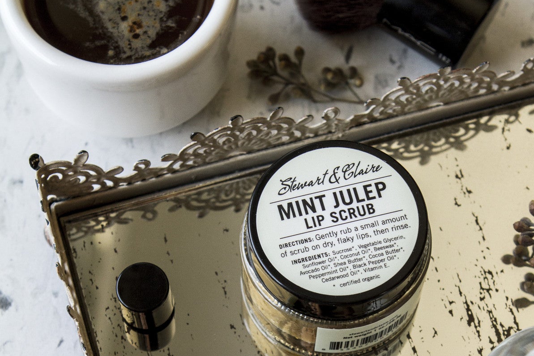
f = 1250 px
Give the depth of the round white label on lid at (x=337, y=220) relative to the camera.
Approximately 33.3 centimetres.
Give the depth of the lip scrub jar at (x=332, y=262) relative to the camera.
Approximately 32.7 centimetres.
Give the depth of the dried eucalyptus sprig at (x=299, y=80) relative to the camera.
Approximately 39.8 centimetres.
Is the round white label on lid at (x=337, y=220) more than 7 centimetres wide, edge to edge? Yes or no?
No.
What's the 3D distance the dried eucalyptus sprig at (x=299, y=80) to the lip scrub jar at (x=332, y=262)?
Approximately 9.5 centimetres.
